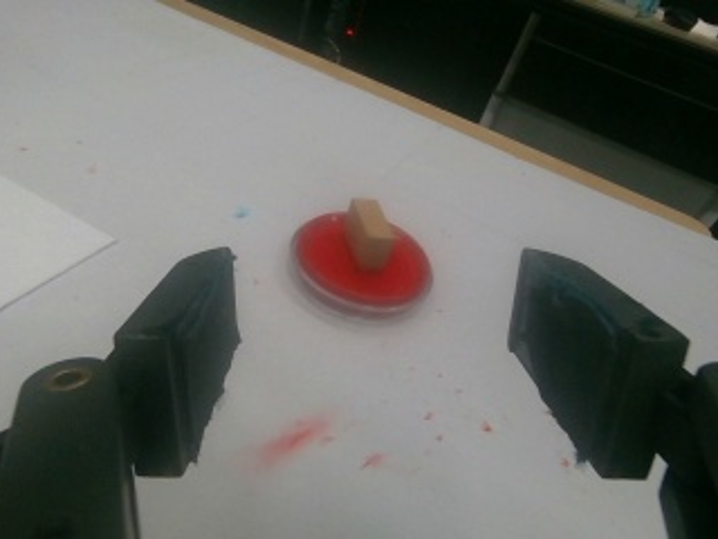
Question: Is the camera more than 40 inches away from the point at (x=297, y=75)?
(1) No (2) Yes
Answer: 1

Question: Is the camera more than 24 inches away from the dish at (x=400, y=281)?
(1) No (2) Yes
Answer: 1

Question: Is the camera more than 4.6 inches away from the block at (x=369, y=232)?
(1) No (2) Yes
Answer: 2

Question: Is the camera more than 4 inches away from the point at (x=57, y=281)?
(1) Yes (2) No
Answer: 1

